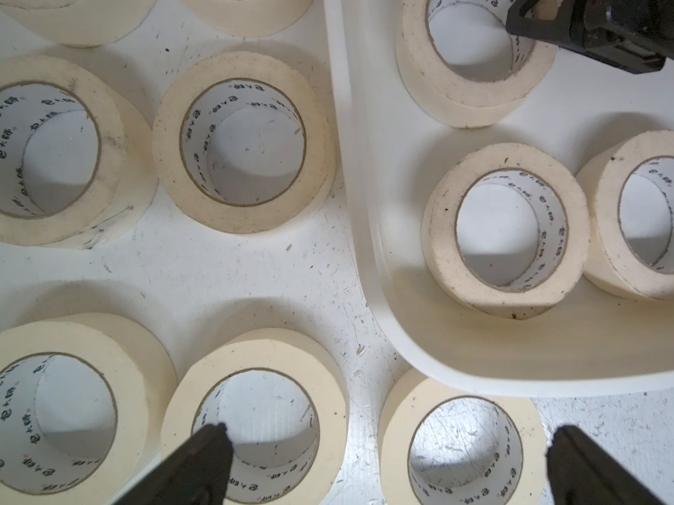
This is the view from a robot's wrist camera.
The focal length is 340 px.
In this picture, how far from the camera is the point at <394, 137> (m)?

0.260

From where this photo was taken, how far away is the point at <423, 141> (m)?

0.258

From the camera's point of view, is the point at <499, 279> more than 0.4 m away? Reply YES or NO.

NO

Distance of the point at <72, 211> from the lens (m)?

0.241

I want to know how far the point at <229, 97> is from the camera. Give it in m.

0.253

